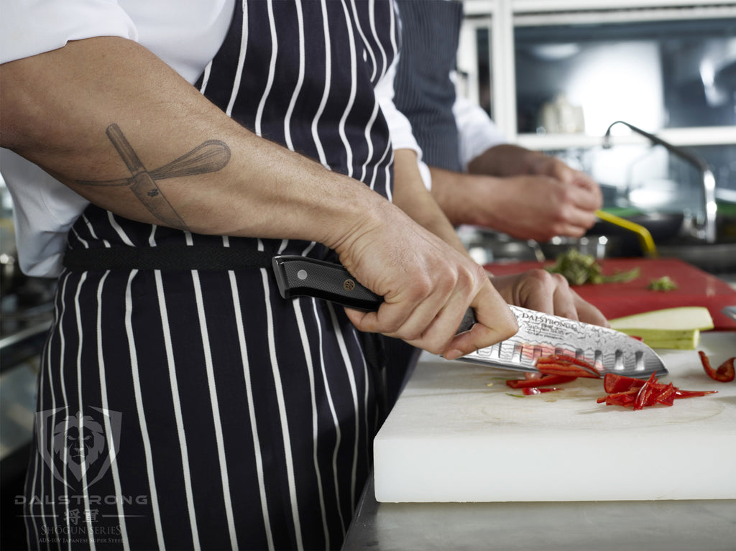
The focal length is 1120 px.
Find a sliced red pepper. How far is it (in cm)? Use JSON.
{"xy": [642, 392], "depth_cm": 73.7}
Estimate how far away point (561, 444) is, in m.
0.69
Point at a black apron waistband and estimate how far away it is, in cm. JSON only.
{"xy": [166, 258], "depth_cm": 76.2}
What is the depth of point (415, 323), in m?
0.76
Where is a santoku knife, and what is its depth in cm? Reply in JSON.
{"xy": [502, 353], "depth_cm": 82.0}
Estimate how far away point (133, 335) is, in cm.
75.6
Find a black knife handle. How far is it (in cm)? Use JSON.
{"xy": [332, 285], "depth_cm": 76.8}
